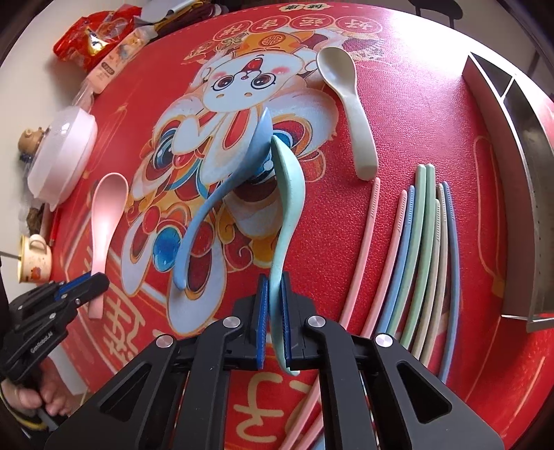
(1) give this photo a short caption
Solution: gripper over pastel utensils on a red table
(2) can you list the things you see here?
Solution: there are pastel spoons, thin pastel sticks or handles, a black gripper, a dark divided tray, a white container and a red and white packet on or around a red tabletop with a cartoon print.
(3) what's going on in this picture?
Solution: a black gripper is reaching over a red table with a cartoon design, with a pale green spoon between its fingers and other pastel utensils lying around.
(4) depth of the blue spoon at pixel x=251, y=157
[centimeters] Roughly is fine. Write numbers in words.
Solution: Fourteen centimetres
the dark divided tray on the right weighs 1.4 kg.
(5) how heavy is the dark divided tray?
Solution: the dark divided tray weighs 1.4 kg.
